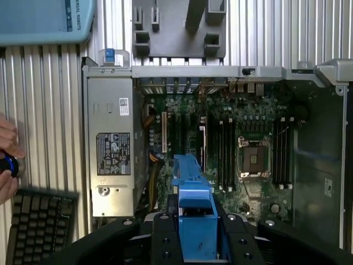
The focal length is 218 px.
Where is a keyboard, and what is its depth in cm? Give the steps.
Position in the image: (38, 226)
Endpoints: (11, 225), (70, 232)
Span in pixels = √((70 - 11)² + (232 - 225)²) = 59 px
Actual span ≈ 12.6 cm
Distance from the camera = focal length × actual span / span in pixels = 218 × 12.6 / 59 = 46.6 cm
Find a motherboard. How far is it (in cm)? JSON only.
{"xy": [232, 138], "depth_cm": 47.5}
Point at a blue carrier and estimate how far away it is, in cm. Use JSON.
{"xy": [193, 198], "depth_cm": 11.9}
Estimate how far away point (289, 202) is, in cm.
49.3
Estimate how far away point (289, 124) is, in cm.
47.8
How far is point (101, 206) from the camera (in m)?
0.330
